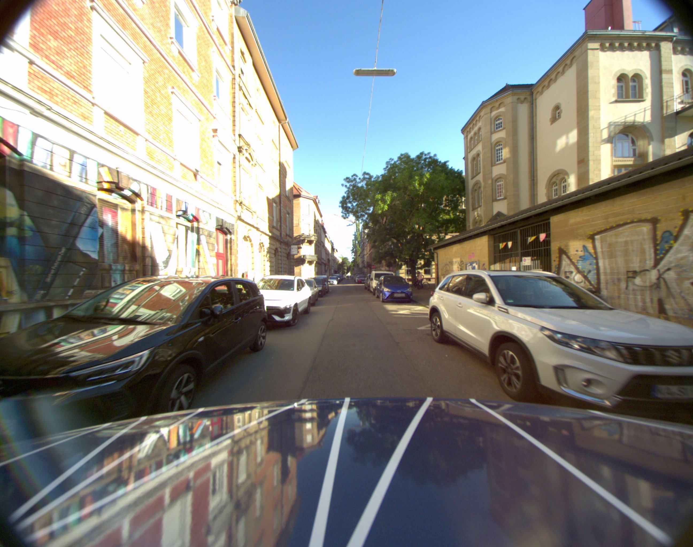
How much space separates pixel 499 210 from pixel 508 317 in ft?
61.6

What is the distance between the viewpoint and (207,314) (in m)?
3.38

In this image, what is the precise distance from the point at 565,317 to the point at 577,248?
534 centimetres

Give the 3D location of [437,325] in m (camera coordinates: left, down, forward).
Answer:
(-1.94, 1.06, 5.26)

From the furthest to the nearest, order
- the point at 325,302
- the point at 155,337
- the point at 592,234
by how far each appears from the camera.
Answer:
1. the point at 325,302
2. the point at 592,234
3. the point at 155,337

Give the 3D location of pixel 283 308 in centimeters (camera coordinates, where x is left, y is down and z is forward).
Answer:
(187, 93, 709)

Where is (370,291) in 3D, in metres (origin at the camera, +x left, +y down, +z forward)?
(-2.00, 1.37, 21.57)

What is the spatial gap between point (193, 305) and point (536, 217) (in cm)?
952

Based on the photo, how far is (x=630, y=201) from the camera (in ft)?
18.2

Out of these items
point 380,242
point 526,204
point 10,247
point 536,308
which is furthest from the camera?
point 380,242

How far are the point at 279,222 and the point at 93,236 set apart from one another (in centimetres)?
1552

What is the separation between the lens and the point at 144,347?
2.48 meters

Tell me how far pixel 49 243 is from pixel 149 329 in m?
4.36

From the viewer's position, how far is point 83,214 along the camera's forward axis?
214 inches

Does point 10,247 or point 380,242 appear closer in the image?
point 10,247

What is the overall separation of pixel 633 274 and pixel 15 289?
12.5 m

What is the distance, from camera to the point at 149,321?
2.93m

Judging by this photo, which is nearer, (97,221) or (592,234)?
(97,221)

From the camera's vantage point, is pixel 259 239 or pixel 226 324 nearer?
pixel 226 324

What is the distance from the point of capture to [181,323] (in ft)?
9.50

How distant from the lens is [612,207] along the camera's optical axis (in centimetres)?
592

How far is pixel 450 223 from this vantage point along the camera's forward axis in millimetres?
28441

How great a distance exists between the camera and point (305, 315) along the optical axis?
33.4 feet
